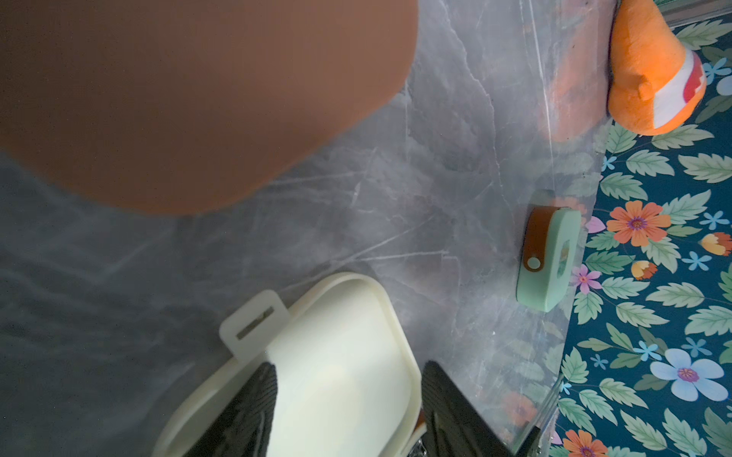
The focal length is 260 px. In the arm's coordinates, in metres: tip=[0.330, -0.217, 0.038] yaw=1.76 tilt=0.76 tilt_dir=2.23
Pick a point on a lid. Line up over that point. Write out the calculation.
Lid: at (337, 317)
Spot straight below the gripper: (319, 345)
Error right in the picture ≈ 0.010 m
Error up in the picture ≈ 0.009 m
Picture right, in the arm's axes = (cos(yaw), sin(yaw)) = (cos(1.76), sin(1.76)) = (-0.188, 0.982)
Picture up, in the arm's axes = (-sin(yaw), cos(yaw)) = (-0.982, -0.188)
Move = error right * picture right + error up * picture up = 0.010 * (-0.188, 0.982) + 0.009 * (-0.982, -0.188) = (-0.011, 0.008) m
Target = tip + move = (0.330, -0.217) + (-0.011, 0.008) = (0.319, -0.209) m
Distance to move = sqrt((-0.011)^2 + 0.008^2) = 0.014 m
Lined up to begin with (within 0.02 m)? 0.014 < 0.02, so yes
